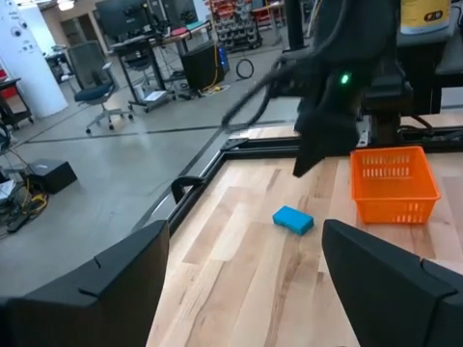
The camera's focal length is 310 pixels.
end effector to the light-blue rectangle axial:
37cm
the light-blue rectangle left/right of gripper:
right
